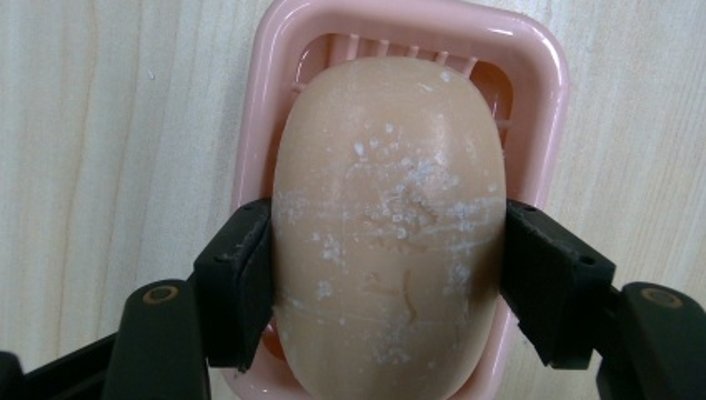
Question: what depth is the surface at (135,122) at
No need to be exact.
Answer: roughly 12 cm

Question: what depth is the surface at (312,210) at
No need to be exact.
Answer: roughly 8 cm

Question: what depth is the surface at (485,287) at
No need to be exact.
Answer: roughly 8 cm

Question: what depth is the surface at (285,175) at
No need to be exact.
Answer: roughly 8 cm

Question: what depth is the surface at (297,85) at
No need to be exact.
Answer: roughly 10 cm

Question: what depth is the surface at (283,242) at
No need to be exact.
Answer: roughly 8 cm

